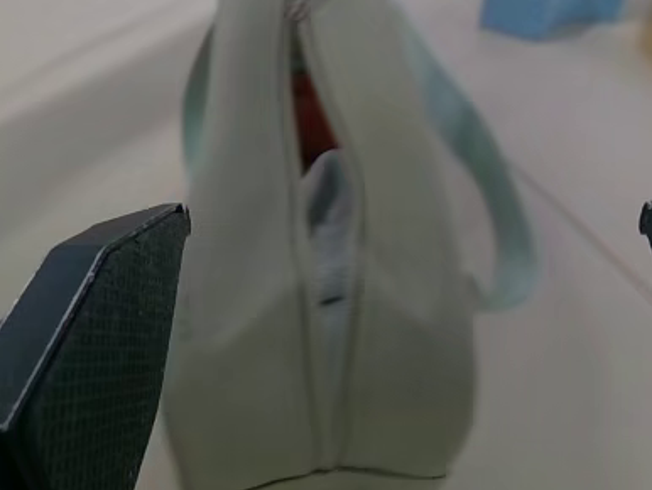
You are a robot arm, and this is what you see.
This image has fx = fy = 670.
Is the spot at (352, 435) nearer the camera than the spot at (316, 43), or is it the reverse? spot at (352, 435)
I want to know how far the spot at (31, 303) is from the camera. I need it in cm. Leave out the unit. 7.0
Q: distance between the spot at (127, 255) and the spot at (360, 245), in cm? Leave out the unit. 12.6
